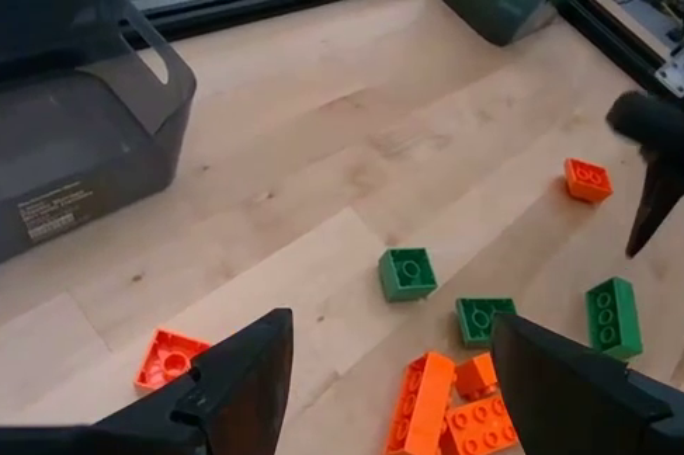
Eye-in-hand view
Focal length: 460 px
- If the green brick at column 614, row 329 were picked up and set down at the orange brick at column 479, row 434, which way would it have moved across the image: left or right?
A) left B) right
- A
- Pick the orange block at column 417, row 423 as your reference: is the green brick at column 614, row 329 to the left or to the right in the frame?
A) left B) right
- B
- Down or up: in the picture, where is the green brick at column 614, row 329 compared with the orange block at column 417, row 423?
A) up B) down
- A
